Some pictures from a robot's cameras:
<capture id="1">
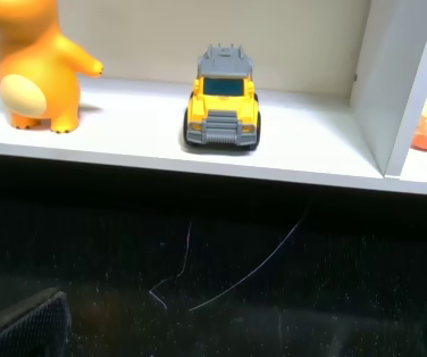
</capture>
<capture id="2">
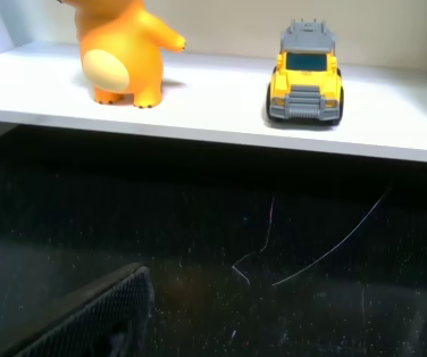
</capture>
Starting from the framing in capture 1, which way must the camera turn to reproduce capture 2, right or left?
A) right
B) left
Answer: B
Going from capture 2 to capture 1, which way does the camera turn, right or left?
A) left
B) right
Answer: B
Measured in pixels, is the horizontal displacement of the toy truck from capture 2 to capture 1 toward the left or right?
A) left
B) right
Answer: A
